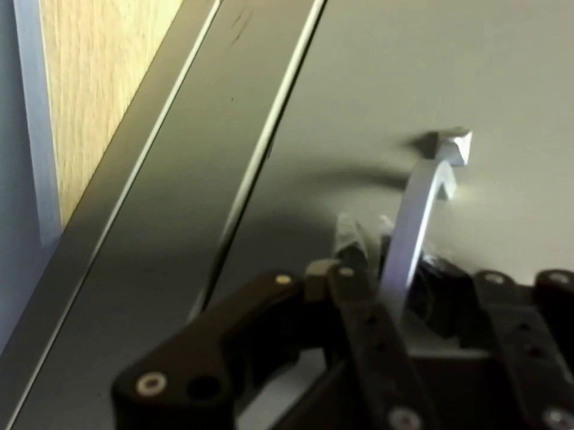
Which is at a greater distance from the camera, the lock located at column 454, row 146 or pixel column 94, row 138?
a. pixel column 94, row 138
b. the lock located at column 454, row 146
a
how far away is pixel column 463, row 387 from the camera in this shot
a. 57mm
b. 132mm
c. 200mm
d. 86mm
d
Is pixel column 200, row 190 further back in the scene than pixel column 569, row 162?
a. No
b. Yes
b
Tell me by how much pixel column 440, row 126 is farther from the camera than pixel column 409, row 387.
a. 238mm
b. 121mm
b
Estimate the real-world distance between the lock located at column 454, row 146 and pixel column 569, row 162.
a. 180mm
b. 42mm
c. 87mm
b
